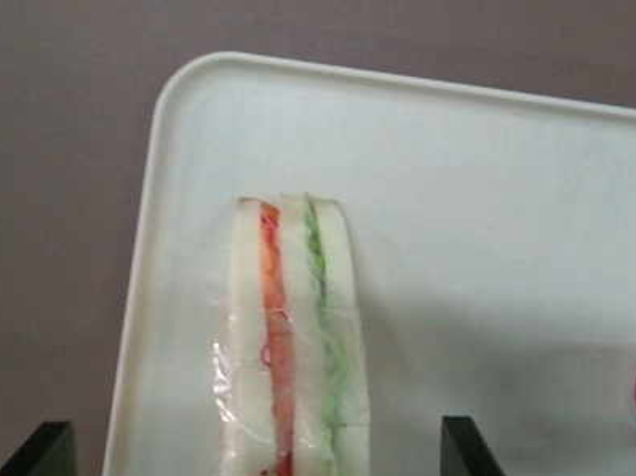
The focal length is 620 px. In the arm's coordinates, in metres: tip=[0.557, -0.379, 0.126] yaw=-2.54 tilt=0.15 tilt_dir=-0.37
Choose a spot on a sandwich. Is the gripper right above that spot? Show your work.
Sandwich: at (296, 384)
Going straight down, the gripper lands at: (280, 338)
Error right in the picture ≈ 0.007 m
Error up in the picture ≈ -0.013 m
Picture right, in the arm's axes = (cos(yaw), sin(yaw)) = (cos(-2.54), sin(-2.54)) = (-0.824, -0.566)
Picture up, in the arm's axes = (-sin(yaw), cos(yaw)) = (0.566, -0.824)
Move = error right × picture right + error up × picture up = 0.007 × (-0.824, -0.566) + (-0.013) × (0.566, -0.824) = (-0.013, 0.007) m
Target = tip + move = (0.557, -0.379) + (-0.013, 0.007) = (0.544, -0.372) m
Length of the move = √((-0.013)² + 0.007²) = 0.015 m
Lined up (within 0.02 m)? 0.015 < 0.02, so yes
